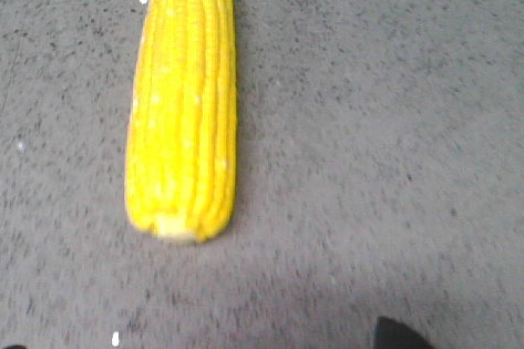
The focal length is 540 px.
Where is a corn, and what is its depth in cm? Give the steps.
Location: (182, 144)
Opposite edges: (132, 108), (235, 110)
Size in the image = √((235 − 132)² + (110 − 108)²) = 103 px
Real size ≈ 4.8 cm
Depth = focal length × real size / size in the image = 540 × 4.8 / 103 = 25.2 cm
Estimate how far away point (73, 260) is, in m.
0.264
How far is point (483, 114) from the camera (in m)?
0.299
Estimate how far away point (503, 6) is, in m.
0.325
